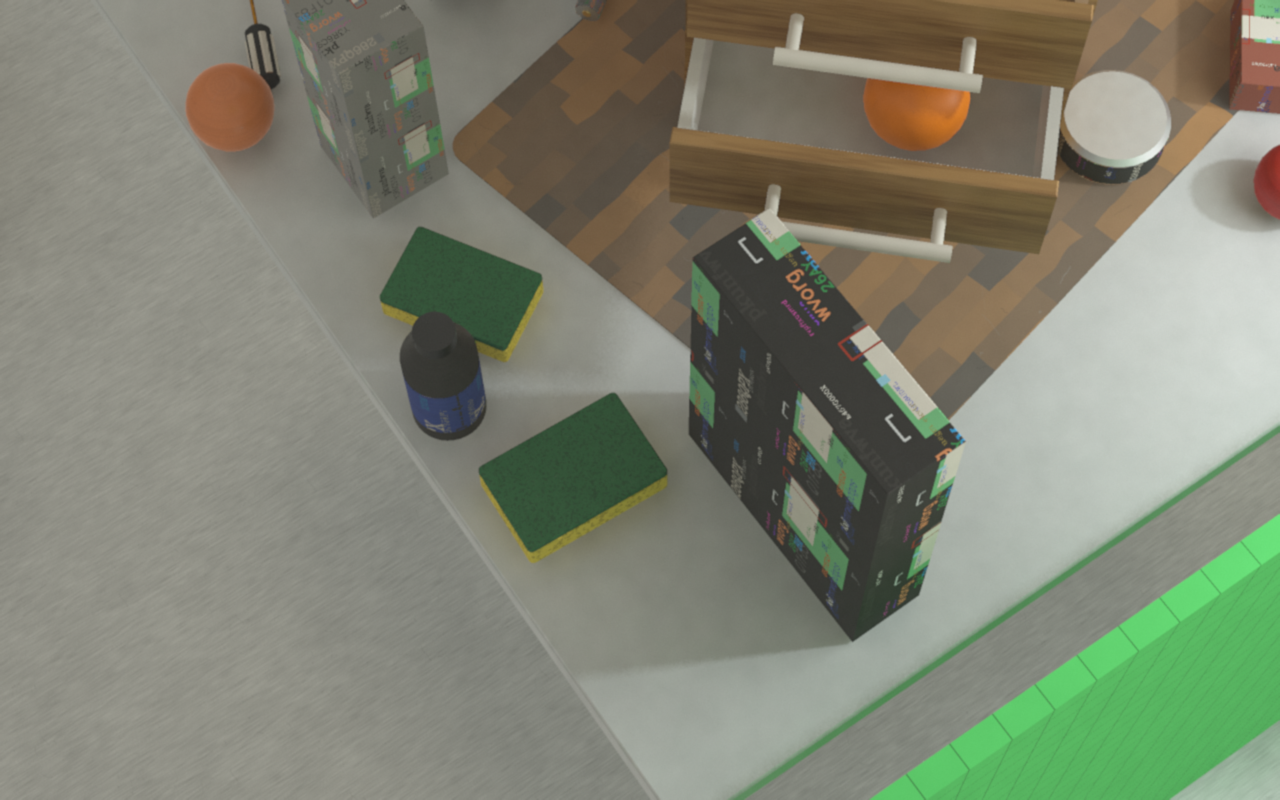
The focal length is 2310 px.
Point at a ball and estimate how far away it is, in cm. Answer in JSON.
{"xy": [229, 107], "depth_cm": 172.4}
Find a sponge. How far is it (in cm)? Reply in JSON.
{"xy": [463, 290], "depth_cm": 169.9}
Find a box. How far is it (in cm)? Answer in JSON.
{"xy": [816, 424], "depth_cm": 139.9}
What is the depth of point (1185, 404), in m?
1.69
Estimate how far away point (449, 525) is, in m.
2.59
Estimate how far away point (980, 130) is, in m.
1.55
